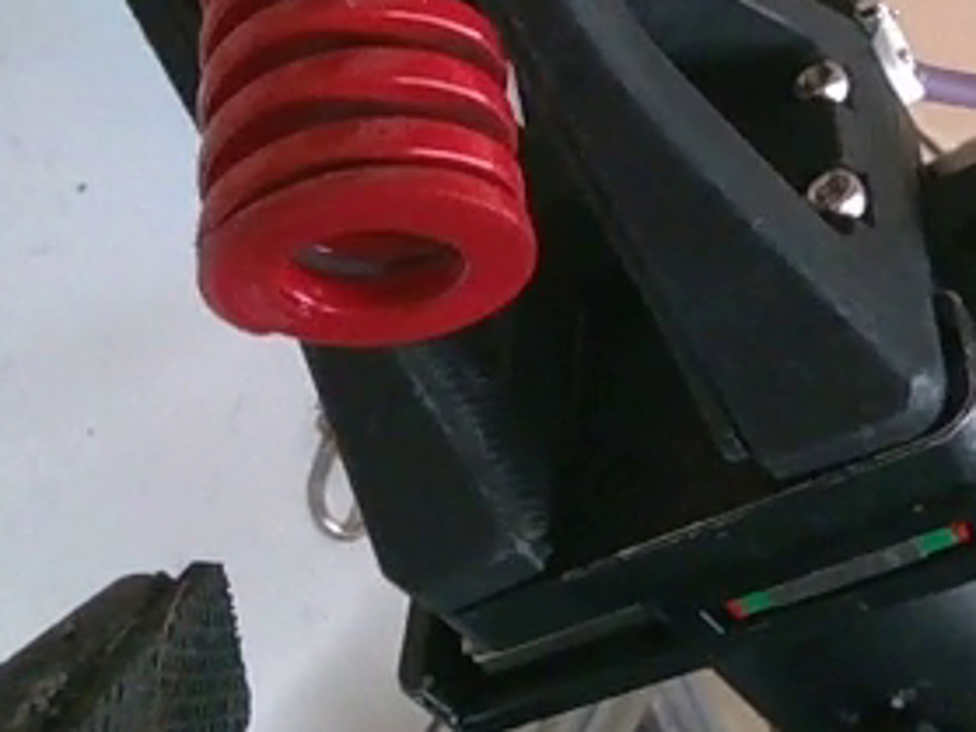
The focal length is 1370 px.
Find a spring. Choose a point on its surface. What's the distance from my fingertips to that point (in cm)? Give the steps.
Where the fingertips would meet: pixel (661, 654), depth ≈ 9.5 cm
Spring: pixel (362, 131), depth ≈ 11.6 cm
Ahead = object depth − fingertip depth = 11.6 − 9.5 = 2.1 cm
Right of the fingertips ≈ -2.5 cm
Down from the fingertips ≈ -3.7 cm
Distance = √(ahead² + right² + down²) = √(2.1² + (-2.5)² + (-3.7)²) = 4.9 cm
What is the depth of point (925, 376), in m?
0.140
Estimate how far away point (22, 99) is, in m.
0.444
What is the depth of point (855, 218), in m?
0.152
